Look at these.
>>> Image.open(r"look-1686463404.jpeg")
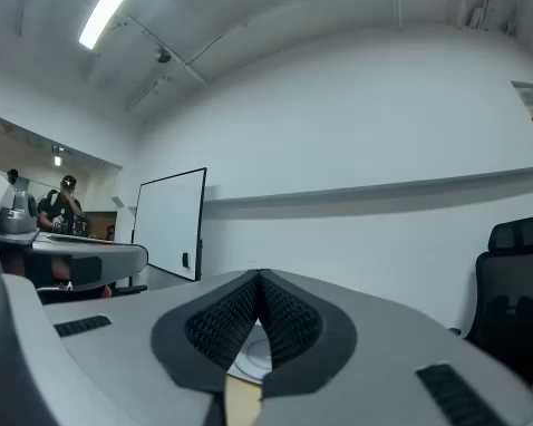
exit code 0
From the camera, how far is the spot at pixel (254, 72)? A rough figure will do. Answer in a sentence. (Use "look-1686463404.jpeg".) I'd estimate 1.4 metres.
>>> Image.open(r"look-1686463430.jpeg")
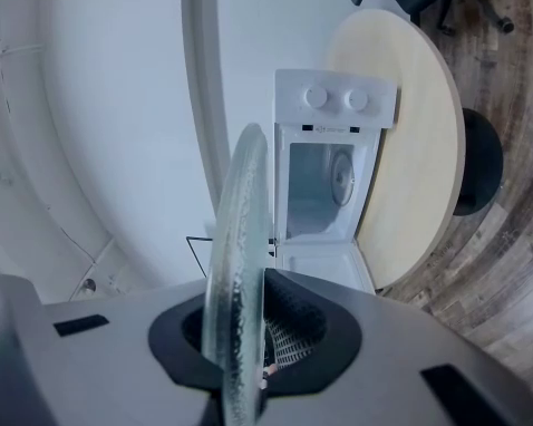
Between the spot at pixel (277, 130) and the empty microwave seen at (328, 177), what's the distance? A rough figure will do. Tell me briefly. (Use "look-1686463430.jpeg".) Estimated: 0.4 metres.
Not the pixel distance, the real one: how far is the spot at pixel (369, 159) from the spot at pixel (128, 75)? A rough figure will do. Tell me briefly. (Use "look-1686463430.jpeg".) ~1.3 metres
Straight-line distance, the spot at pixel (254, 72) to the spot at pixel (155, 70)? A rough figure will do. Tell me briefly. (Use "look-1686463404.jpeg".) Looks like 1.5 metres.
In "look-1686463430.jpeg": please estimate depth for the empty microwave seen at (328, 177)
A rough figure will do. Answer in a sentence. I'd estimate 0.6 metres.
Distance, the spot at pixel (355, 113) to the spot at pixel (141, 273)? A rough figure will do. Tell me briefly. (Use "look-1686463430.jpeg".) Somewhere around 3.3 metres.
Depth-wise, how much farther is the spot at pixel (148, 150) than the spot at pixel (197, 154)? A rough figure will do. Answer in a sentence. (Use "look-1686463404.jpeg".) My estimate is 0.7 metres.
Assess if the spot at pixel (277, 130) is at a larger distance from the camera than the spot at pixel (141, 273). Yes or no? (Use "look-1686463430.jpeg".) No.
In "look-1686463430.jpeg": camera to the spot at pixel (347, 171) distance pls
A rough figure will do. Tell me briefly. Depth: 0.4 metres.
